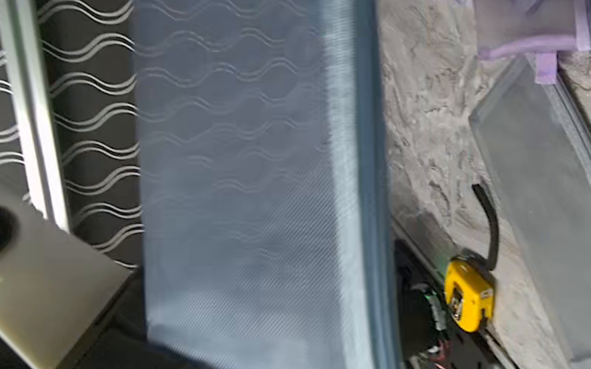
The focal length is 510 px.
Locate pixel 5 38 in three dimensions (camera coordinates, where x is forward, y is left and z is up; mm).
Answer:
(623, 306, 155)

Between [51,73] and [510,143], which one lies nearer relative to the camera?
[510,143]

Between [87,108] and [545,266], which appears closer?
[545,266]

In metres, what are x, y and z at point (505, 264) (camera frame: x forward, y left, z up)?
(0.456, -0.198, -0.071)

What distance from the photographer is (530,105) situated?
380mm

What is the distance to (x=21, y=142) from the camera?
0.68 meters

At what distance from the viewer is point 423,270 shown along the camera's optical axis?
614 millimetres

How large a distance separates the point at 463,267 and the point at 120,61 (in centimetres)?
48.3

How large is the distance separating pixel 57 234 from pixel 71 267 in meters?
0.02

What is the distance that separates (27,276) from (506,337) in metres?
0.40

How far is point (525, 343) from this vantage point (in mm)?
448

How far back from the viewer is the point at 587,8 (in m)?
0.30

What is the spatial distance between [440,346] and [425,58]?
30.7 cm

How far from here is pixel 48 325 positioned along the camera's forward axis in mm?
252

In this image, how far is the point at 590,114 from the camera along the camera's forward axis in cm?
32.5

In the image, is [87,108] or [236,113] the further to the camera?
[87,108]

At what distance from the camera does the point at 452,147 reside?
19.95 inches

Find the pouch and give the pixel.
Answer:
(254, 132)
